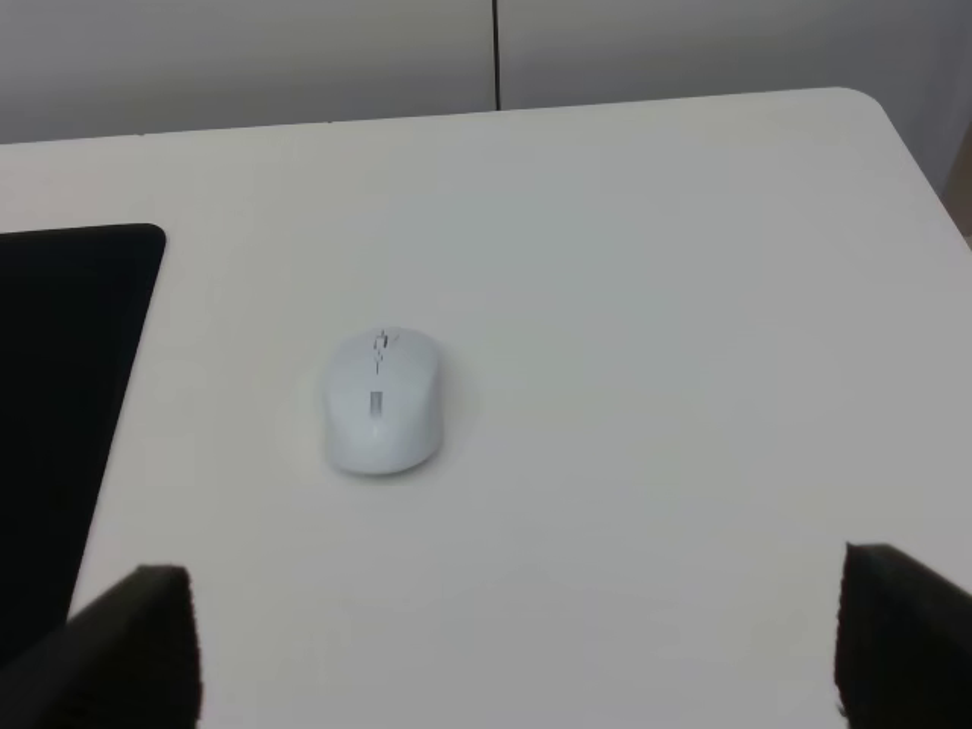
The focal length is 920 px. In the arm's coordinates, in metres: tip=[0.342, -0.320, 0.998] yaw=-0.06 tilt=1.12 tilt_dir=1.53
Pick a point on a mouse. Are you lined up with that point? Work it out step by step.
Mouse: at (381, 401)
Spot straight below the gripper: below the image
Error right in the image ≈ -0.057 m
Error up in the image ≈ 0.238 m
Image right, in the arm's axes = (cos(yaw), sin(yaw)) = (cos(-0.06), sin(-0.06)) = (0.998, -0.060)
Image up, in the arm's axes = (-sin(yaw), cos(yaw)) = (0.060, 0.998)
Move = error right × image right + error up × image up = -0.057 × (0.998, -0.060) + 0.238 × (0.060, 0.998) = (-0.043, 0.241) m
Target = tip + move = (0.342, -0.320) + (-0.043, 0.241) = (0.299, -0.079) m
Length of the move = √((-0.043)² + 0.241²) = 0.245 m
Lined up (within 0.02 m)? 0.245 ≥ 0.02, so no
